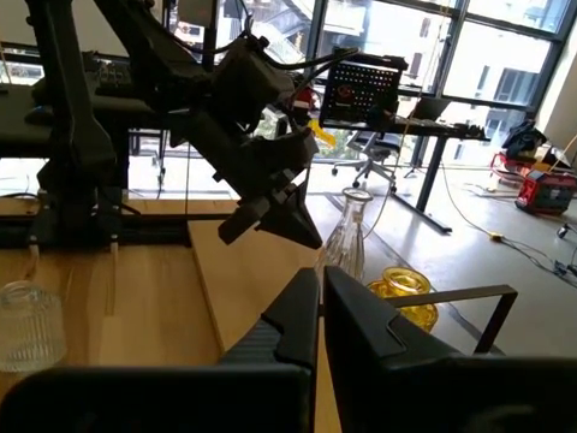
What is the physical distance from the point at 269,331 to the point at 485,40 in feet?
16.15

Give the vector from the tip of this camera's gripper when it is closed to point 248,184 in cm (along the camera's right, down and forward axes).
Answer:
(-5.4, -5.4, 32.2)

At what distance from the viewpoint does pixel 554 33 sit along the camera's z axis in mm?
4330

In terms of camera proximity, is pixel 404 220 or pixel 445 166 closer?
pixel 404 220

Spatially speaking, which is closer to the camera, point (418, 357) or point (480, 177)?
point (418, 357)

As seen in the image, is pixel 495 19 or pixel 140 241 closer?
pixel 140 241

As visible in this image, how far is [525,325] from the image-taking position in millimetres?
2125

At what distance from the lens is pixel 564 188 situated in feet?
12.46

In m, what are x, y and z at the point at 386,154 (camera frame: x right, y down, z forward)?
(0.924, -0.583, 3.681)

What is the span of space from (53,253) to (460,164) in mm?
4773

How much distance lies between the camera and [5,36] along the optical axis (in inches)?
93.32

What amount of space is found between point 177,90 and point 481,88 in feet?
15.66

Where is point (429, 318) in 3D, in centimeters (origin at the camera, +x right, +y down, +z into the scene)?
(13.0, 9.4, 35.9)

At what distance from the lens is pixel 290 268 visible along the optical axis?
54.3 cm

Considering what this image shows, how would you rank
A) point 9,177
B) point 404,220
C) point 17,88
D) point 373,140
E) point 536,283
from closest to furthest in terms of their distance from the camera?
point 17,88, point 9,177, point 536,283, point 404,220, point 373,140

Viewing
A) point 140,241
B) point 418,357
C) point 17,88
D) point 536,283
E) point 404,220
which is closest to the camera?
point 418,357

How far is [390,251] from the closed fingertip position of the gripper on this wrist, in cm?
266.5

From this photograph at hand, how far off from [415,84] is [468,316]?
8.949ft

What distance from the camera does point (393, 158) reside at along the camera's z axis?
4.11 meters

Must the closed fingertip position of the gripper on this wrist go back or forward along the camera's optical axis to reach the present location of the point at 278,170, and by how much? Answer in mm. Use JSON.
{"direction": "forward", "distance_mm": 323}

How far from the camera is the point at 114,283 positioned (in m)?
0.53

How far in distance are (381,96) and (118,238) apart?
2123 millimetres

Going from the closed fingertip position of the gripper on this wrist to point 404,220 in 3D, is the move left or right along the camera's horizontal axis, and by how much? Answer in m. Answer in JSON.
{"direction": "right", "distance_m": 0.945}

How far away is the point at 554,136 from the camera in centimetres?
468.1

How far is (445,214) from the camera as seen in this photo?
11.411ft

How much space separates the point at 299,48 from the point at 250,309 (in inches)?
135.32

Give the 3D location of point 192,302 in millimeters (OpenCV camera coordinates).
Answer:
(-127, 114, 514)
